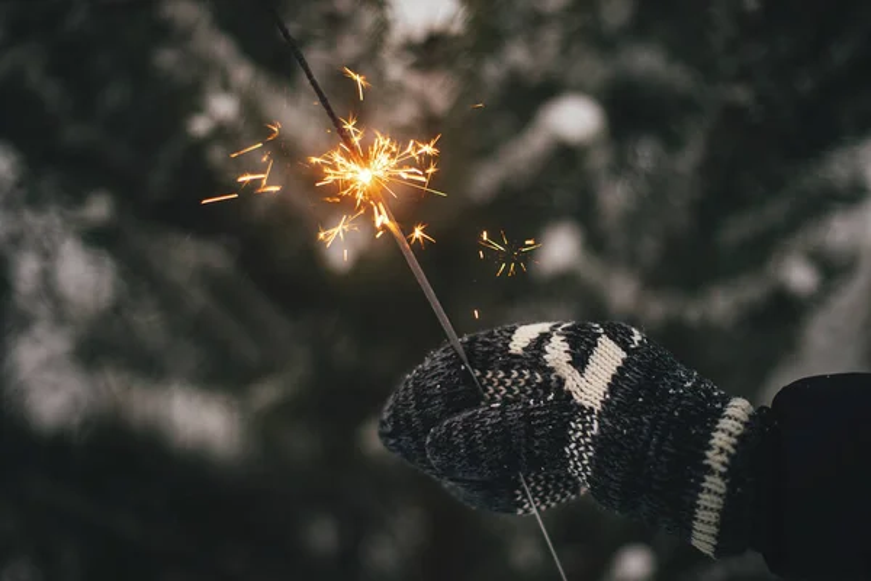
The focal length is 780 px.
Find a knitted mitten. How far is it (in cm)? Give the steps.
Location: (581, 430)
Edges: (395, 392), (749, 465)
Size in the image = √((749 - 395)² + (465 - 392)²) = 361 px
Physical size ≈ 19.0 cm
Distance from the camera = focal length × physical size / size in the image = 780 × 19.0 / 361 = 41.1 cm
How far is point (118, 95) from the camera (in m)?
0.59
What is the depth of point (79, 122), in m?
0.59
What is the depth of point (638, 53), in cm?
60.8
